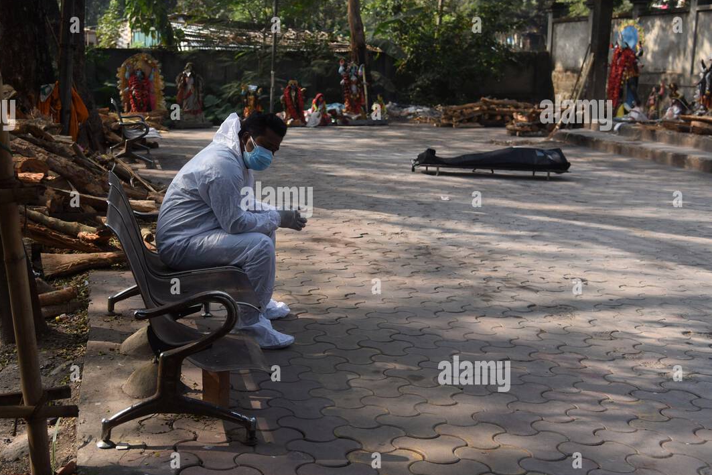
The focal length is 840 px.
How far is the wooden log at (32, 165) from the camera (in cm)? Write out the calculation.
Edges: (13, 164), (47, 165)
Real size ~ 31.7 cm
Size in the image = sqrt((47 - 13)**2 + (165 - 164)**2) = 34 px
Depth = focal length * real size / size in the image = 840 * 31.7 / 34 = 783.2 cm
